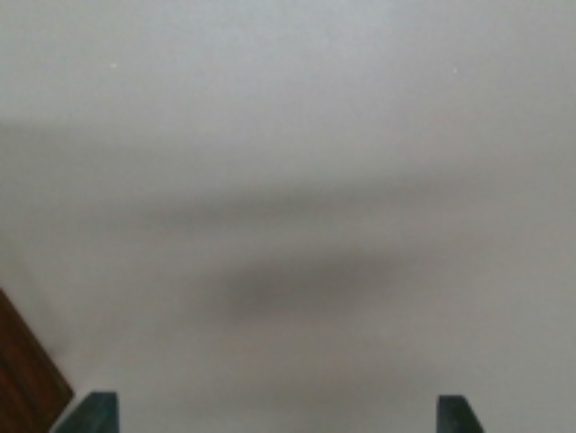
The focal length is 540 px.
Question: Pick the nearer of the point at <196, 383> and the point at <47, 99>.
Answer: the point at <47, 99>

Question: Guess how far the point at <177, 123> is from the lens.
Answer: approximately 54 centimetres

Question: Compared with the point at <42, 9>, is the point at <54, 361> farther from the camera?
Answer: yep

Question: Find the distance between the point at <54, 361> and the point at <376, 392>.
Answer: approximately 36 centimetres

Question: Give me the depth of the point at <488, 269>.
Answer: approximately 58 centimetres

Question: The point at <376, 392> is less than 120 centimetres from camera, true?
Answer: yep

